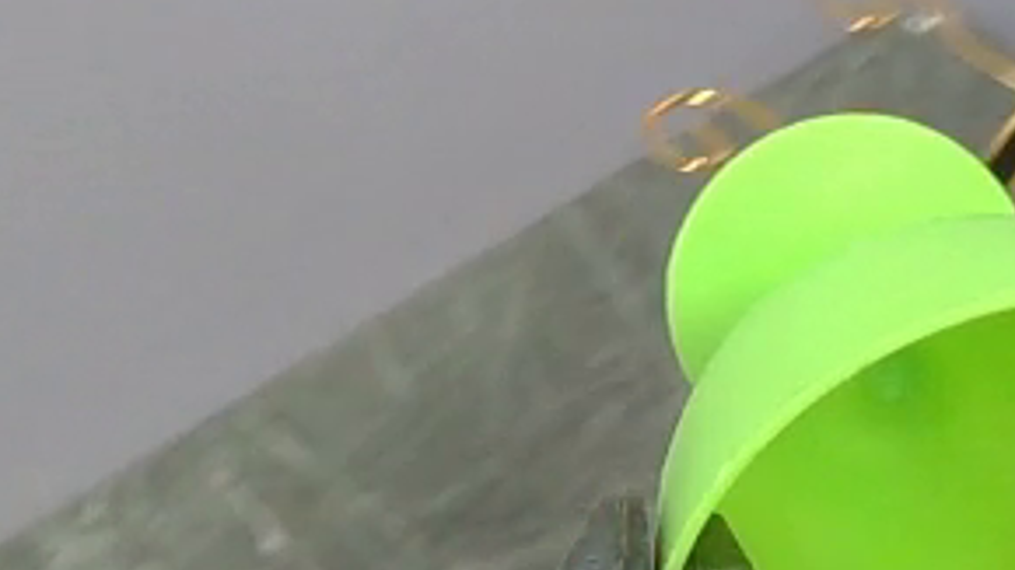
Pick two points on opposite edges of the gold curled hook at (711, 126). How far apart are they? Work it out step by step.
Real size ≈ 9.0 cm
Edge pixels: (649, 142), (771, 111)
Size in the image = √((771 − 649)² + (142 − 111)²) = 126 px
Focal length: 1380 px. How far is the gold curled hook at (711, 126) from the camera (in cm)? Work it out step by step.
Depth = focal length × real size ÷ size in the image = 1380 × 9.0 ÷ 126 = 98.6 cm
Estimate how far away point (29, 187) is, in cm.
59.7
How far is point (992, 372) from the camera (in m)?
0.197
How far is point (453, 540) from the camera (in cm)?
72.0
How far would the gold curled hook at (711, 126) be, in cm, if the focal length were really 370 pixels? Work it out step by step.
Depth = focal length × real size ÷ size in the image = 370 × 9.0 ÷ 126 = 26.4 cm
